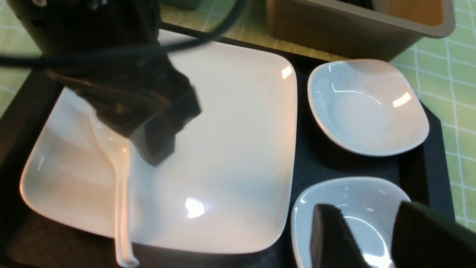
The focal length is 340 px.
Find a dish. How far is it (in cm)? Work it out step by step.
Pixel: (367, 111)
Edge pixels: (312, 113), (420, 103)
Size in pixels = sqrt((420 - 312)^2 + (113 - 103)^2) = 108 px
Physical size: about 12.8 cm
Depth = focal length * physical size / size in pixels = 340 * 12.8 / 108 = 40.3 cm
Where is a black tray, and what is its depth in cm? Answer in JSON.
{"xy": [40, 243], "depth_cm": 28.7}
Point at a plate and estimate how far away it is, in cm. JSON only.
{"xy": [210, 199], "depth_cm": 32.3}
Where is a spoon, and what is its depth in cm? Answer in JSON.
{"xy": [114, 144], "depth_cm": 33.4}
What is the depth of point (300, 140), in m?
0.374
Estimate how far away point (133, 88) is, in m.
0.167
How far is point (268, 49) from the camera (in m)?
0.426
